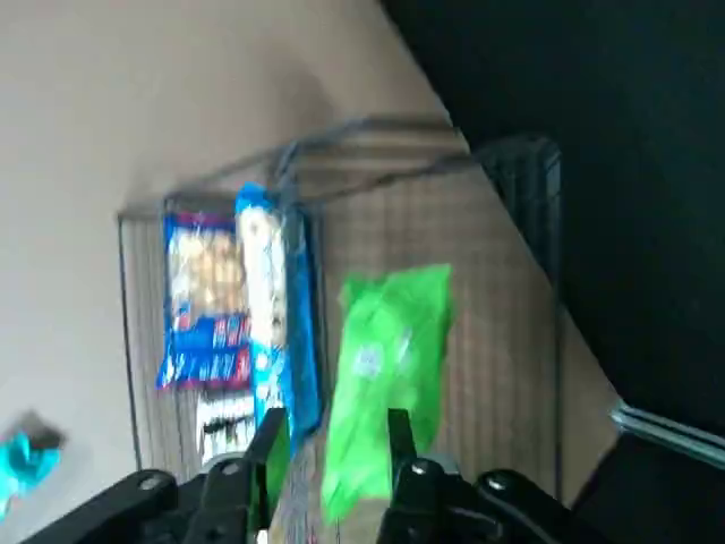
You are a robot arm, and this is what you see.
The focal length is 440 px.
The estimated depth of the surface at 386,85 from the camera is 62.3 centimetres.
Relative to the camera, the surface at 267,100 is deeper than the green chips packet at 385,339 by 34.5 centimetres.
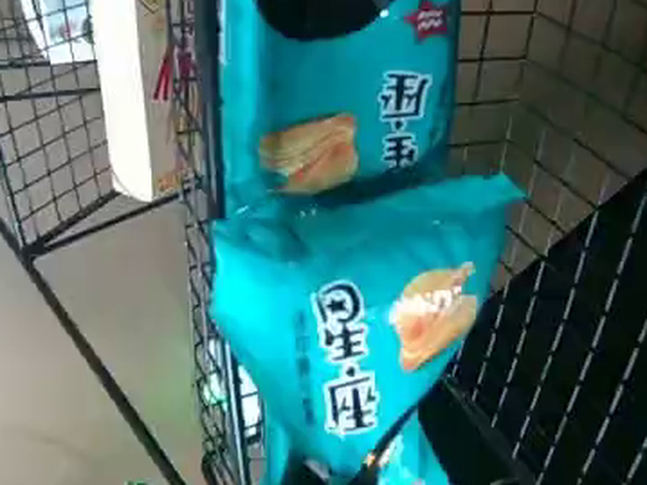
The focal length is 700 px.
The estimated depth of the teal chips packet at 348,336 from the camera is 12.3 centimetres.
Relative to the camera, the surface at 98,309 is deeper than the surface at 424,139 by 46.3 centimetres.
